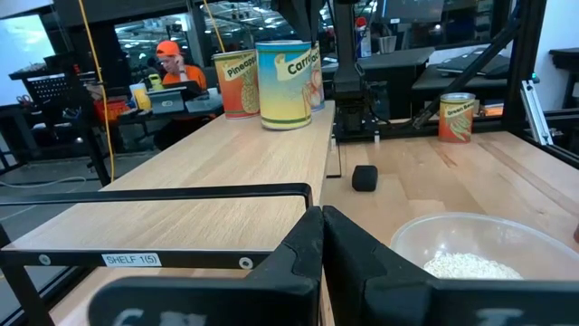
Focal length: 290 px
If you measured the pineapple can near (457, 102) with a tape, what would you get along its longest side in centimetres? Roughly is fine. Around 11 centimetres long.
